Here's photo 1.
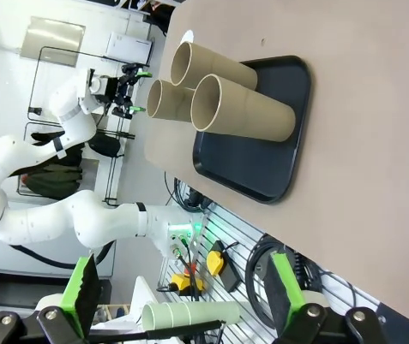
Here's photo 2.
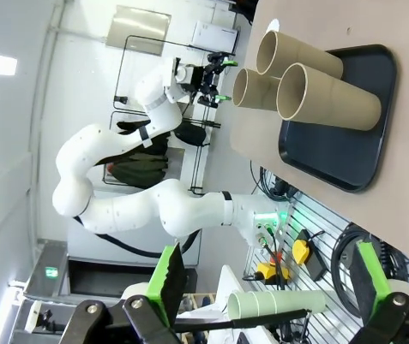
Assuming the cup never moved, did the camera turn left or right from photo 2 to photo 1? right
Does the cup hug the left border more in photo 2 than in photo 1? no
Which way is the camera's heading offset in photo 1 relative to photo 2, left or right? right
